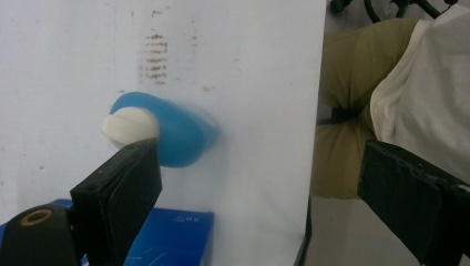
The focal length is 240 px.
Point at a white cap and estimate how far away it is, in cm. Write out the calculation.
Position in the image: (130, 125)
Endpoints: (104, 132), (155, 118)
Size in pixels = √((155 − 104)² + (132 − 118)²) = 53 px
Real size ≈ 3.5 cm
Distance = focal length × real size ÷ size in pixels = 240 × 3.5 ÷ 53 = 15.8 cm
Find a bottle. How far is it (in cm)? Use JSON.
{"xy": [144, 118], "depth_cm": 16.8}
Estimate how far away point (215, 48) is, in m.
0.348
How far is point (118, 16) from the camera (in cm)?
34.7
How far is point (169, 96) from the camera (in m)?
0.355
